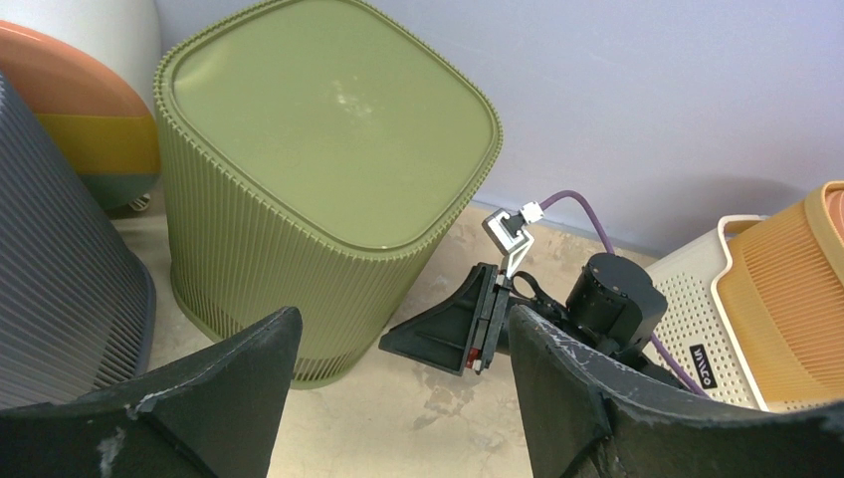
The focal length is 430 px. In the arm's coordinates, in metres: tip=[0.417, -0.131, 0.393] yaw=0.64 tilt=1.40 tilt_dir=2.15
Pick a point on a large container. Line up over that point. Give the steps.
Large container: pixel (329, 134)
Spot straight below the gripper: (352, 369)
Error right in the image ≈ -0.031 m
Error up in the image ≈ 0.143 m
Image right, in the arm's axes = (cos(yaw), sin(yaw)) = (cos(0.64), sin(0.64)) = (0.802, 0.597)
Image up, in the arm's axes = (-sin(yaw), cos(yaw)) = (-0.597, 0.802)
Move = error right × image right + error up × image up = -0.031 × (0.802, 0.597) + 0.143 × (-0.597, 0.802) = (-0.110, 0.096) m
New position = tip + move = (0.417, -0.131) + (-0.110, 0.096) = (0.307, -0.035) m
Length of the move = √((-0.110)² + 0.096²) = 0.146 m
Lined up before the move (within 0.02 m)? 0.146 ≥ 0.02, so no
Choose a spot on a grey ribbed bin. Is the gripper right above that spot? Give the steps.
Grey ribbed bin: pixel (78, 291)
Spot straight below the gripper: (352, 369)
Error right in the image ≈ -0.169 m
Error up in the image ≈ 0.063 m
Image right, in the arm's axes = (cos(yaw), sin(yaw)) = (cos(0.64), sin(0.64)) = (0.802, 0.597)
Image up, in the arm's axes = (-sin(yaw), cos(yaw)) = (-0.597, 0.802)
Move = error right × image right + error up × image up = -0.169 × (0.802, 0.597) + 0.063 × (-0.597, 0.802) = (-0.173, -0.050) m
New position = tip + move = (0.417, -0.131) + (-0.173, -0.050) = (0.244, -0.181) m
Length of the move = √((-0.173)² + (-0.050)²) = 0.180 m
Lined up (within 0.02 m)? 0.180 ≥ 0.02, so no
